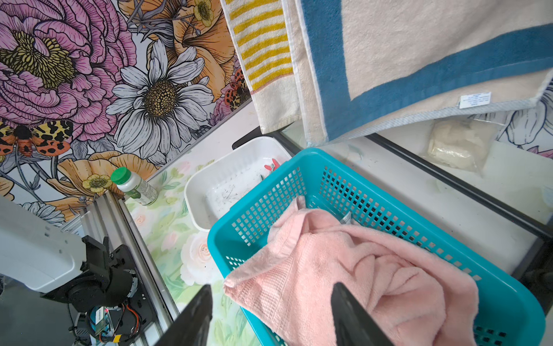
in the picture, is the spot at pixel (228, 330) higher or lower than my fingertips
The spot at pixel (228, 330) is lower in the picture.
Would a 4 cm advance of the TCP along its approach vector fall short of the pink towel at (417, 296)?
Yes.
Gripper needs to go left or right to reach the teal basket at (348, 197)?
Right.
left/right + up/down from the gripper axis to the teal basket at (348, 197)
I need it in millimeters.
You'd move 139 mm right and 97 mm down.
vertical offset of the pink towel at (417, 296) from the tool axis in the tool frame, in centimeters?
Shift 14.3 cm down.
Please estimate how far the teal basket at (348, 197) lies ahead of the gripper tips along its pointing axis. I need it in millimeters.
244 mm from the fingertips.
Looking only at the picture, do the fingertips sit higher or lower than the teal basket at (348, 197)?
In the picture, the fingertips appear lower than the teal basket at (348, 197).
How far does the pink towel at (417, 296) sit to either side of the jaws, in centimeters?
Around 18.4 cm right.
